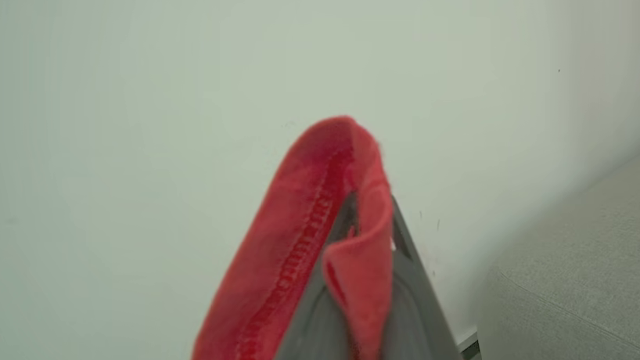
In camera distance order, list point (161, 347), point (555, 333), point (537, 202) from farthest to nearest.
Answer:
point (537, 202) → point (161, 347) → point (555, 333)

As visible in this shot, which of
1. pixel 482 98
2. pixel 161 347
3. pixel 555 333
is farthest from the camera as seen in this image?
pixel 482 98

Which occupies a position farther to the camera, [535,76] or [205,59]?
[535,76]

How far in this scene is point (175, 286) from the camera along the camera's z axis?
521 millimetres

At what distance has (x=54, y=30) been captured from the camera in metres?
0.42

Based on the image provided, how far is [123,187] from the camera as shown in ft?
1.56

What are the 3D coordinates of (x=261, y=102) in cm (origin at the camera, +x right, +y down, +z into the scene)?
(-7.6, -10.5, 52.7)

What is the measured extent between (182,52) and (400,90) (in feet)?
1.07

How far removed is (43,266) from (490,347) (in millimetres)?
595

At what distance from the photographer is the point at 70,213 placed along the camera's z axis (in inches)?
18.01

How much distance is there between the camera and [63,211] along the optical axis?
0.46 m

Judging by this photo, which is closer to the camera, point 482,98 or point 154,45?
point 154,45

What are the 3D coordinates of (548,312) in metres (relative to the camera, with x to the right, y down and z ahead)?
(0.305, 0.178, 0.465)

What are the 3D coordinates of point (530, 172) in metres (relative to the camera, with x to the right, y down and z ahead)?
(0.468, -0.018, 0.786)

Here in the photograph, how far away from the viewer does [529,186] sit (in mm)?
789

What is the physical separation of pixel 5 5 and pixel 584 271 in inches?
29.66

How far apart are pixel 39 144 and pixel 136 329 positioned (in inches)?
9.90

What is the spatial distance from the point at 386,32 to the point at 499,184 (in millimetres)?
398

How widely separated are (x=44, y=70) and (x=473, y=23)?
2.053ft

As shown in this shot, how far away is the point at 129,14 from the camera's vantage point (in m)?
0.45

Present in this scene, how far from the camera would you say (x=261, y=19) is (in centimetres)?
50.6

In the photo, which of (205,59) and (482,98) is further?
(482,98)

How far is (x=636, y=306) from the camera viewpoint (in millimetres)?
408
